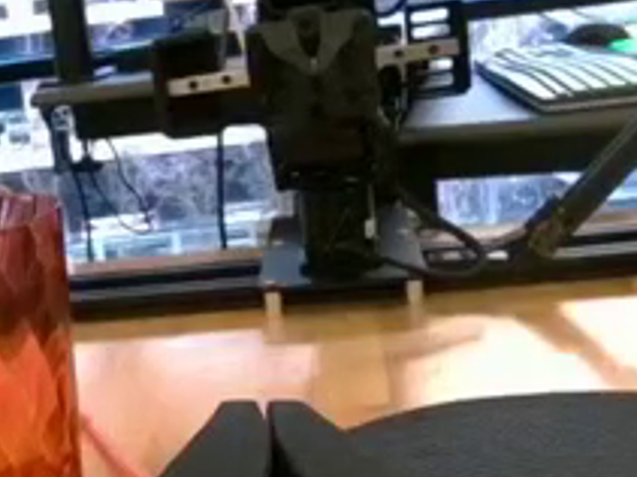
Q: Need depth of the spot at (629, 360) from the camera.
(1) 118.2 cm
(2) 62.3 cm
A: (2)
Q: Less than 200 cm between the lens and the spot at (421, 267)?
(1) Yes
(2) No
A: (1)
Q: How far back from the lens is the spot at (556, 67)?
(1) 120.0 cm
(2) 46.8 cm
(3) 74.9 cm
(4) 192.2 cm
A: (1)
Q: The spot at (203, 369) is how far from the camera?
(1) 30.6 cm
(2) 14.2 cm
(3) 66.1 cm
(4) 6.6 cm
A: (3)
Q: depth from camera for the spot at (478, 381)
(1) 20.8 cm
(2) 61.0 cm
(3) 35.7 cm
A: (2)
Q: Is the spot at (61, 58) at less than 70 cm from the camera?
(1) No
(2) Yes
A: (1)
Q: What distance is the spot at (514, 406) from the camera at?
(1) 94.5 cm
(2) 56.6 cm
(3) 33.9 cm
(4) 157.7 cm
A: (2)
